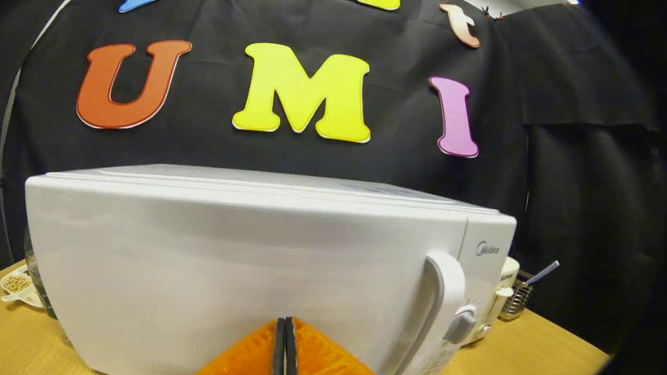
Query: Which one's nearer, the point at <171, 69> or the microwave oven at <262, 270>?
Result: microwave oven at <262, 270>
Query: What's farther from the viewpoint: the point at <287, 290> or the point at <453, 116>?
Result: point at <453, 116>
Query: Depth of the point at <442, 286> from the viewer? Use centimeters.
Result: 13.7
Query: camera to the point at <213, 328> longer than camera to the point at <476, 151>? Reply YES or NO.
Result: NO
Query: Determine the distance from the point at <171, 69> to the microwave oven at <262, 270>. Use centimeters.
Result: 63.9
